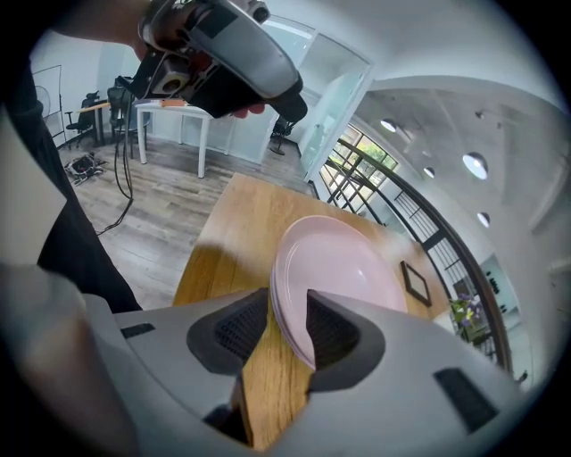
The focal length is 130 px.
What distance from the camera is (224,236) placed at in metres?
0.190

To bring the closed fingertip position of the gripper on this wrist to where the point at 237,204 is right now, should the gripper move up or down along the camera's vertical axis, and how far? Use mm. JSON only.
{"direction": "up", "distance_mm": 95}

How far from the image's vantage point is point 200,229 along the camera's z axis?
997 millimetres

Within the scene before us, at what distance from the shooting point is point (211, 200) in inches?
49.59

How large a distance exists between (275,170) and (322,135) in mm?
1129

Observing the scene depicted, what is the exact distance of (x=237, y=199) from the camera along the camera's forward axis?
25.3 centimetres

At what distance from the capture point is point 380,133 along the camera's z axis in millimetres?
3462

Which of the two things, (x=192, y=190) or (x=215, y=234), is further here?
(x=192, y=190)

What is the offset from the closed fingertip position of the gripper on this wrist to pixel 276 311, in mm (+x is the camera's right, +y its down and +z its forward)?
(-4, 35, 20)

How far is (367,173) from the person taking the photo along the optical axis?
5081mm

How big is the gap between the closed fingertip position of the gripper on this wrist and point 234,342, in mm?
52

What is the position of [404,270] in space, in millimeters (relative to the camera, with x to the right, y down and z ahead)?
(358, 134, 324)

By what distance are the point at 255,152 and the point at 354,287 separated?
2.483 m

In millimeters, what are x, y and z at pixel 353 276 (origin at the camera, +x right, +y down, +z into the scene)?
(108, 80, 199)

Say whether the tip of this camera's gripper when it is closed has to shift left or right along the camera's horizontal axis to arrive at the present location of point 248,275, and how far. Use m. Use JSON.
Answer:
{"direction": "left", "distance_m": 0.043}

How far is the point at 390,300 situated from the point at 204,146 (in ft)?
5.760

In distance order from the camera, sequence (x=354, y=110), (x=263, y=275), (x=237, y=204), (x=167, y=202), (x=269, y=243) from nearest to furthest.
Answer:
(x=263, y=275) < (x=269, y=243) < (x=237, y=204) < (x=167, y=202) < (x=354, y=110)

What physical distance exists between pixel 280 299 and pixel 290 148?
468.3 cm

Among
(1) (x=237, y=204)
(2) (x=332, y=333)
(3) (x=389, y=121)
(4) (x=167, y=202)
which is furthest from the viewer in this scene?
(3) (x=389, y=121)

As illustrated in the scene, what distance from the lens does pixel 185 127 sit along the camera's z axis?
1649 millimetres

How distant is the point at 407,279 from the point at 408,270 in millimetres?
45

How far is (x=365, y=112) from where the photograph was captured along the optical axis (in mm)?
3097

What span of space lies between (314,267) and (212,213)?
0.185 metres

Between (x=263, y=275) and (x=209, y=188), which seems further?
(x=209, y=188)

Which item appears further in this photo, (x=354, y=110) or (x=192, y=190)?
(x=354, y=110)

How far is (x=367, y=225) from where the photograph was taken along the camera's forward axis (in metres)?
0.416

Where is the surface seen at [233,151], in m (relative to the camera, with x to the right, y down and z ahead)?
(-0.930, -1.315, 2.081)
